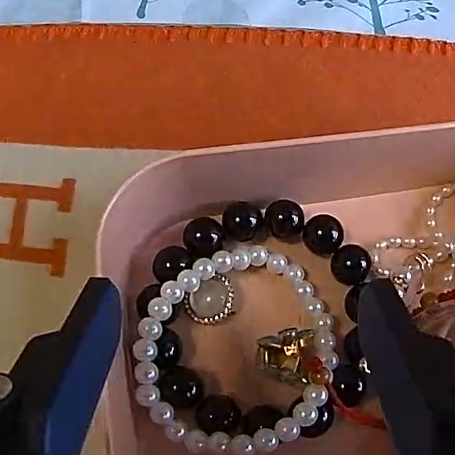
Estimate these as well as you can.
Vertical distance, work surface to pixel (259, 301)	0 cm.
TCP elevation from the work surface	5 cm.
